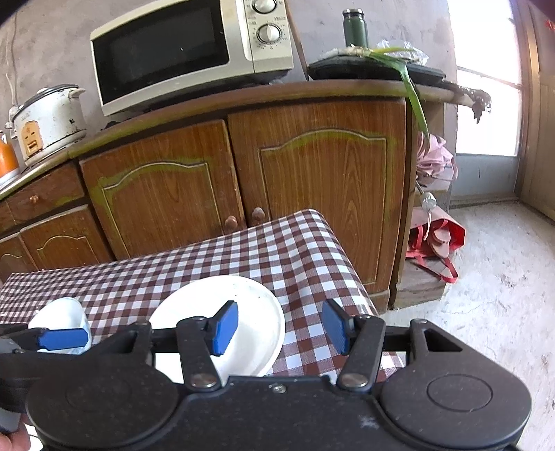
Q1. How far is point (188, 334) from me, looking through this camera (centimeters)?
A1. Maybe 8.0 cm.

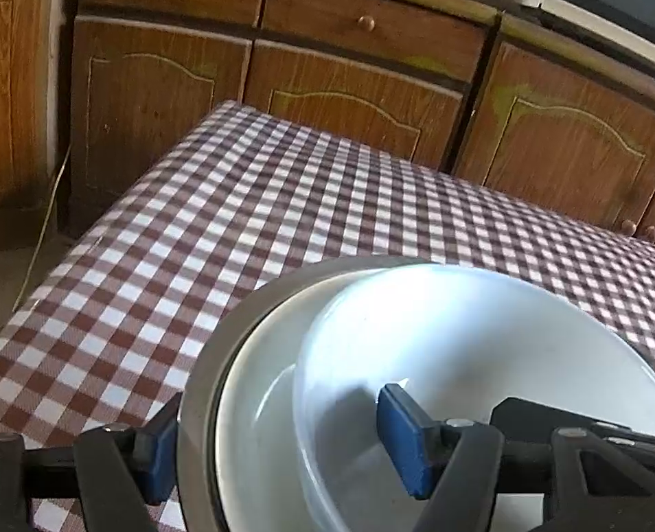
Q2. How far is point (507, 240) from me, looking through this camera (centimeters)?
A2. Maybe 59.4 cm.

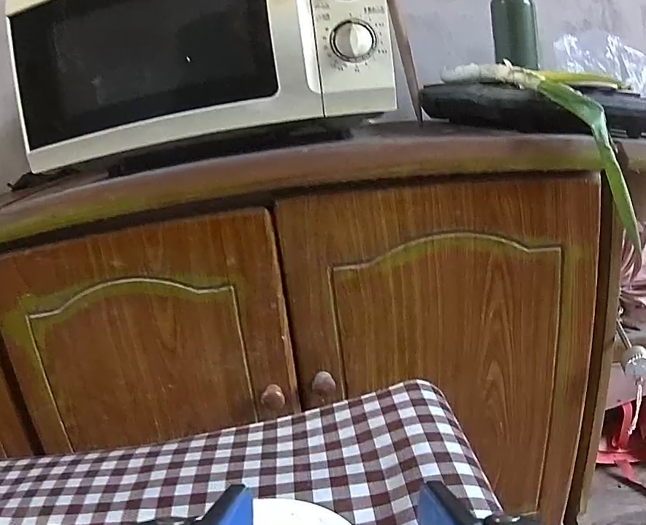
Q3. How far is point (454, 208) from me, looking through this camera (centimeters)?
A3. Maybe 56.8 cm.

